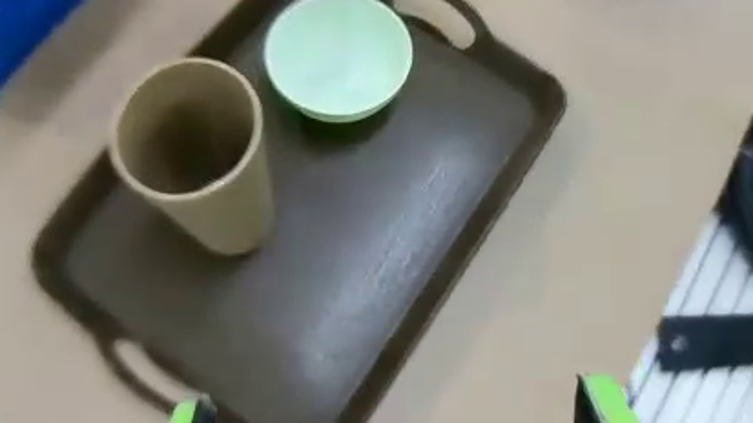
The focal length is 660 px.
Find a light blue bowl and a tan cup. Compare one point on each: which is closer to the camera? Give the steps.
Light blue bowl: pixel (338, 50), depth ≈ 53.6 cm
Tan cup: pixel (186, 144), depth ≈ 43.7 cm
Compare the depths: 43.7 < 53.6
Answer: tan cup
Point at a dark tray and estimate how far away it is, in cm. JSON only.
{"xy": [296, 332], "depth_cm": 47.8}
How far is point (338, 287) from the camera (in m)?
0.494
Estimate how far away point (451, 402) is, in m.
0.482
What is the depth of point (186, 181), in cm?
47.0
